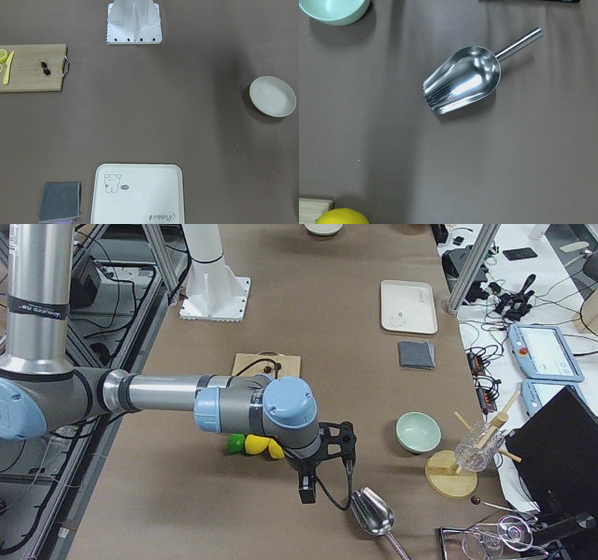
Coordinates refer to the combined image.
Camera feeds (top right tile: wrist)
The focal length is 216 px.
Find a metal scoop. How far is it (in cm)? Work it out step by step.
Pixel: (463, 86)
Endpoints: (475, 46), (494, 89)
Span in the image = √((494 − 475)² + (89 − 46)²) = 47 px
True span ≈ 8.4 cm
Distance from the camera = focal length × true span / span in the image = 216 × 8.4 / 47 = 38.6 cm
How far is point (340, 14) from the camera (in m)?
0.43
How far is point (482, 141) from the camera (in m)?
0.40
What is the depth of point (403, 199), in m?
0.39
